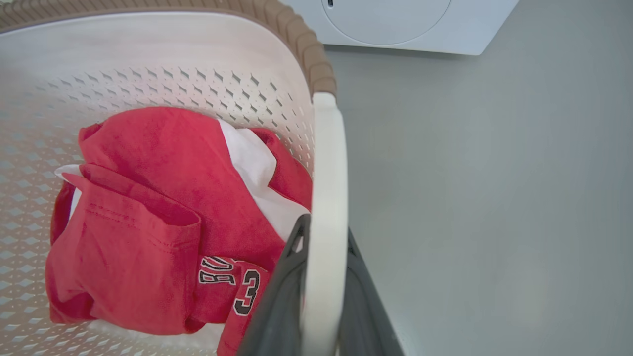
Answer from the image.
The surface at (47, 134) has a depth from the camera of 19.2 centimeters.
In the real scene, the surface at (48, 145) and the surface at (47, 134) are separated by 0.9 centimeters, point to point.
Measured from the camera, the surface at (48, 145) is 19.4 centimeters away.
